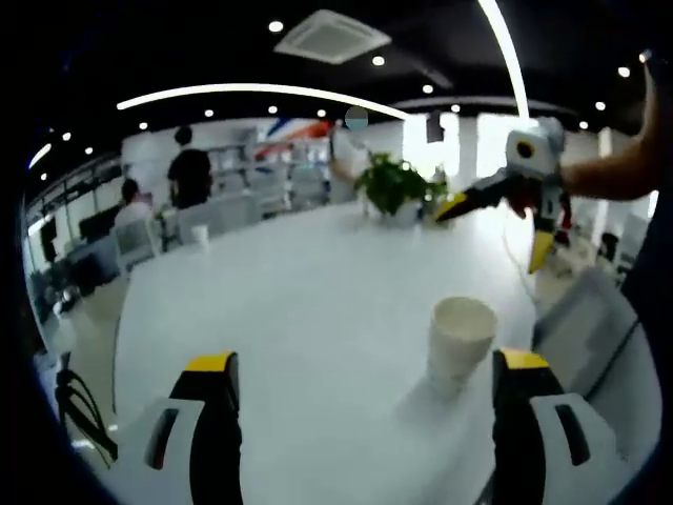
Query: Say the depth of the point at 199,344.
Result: 30.0 cm
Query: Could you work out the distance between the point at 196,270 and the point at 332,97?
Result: 435.6 cm
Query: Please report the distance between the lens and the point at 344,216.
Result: 112.5 cm
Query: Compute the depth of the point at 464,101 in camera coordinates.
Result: 353.5 cm
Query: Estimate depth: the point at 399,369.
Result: 27.9 cm
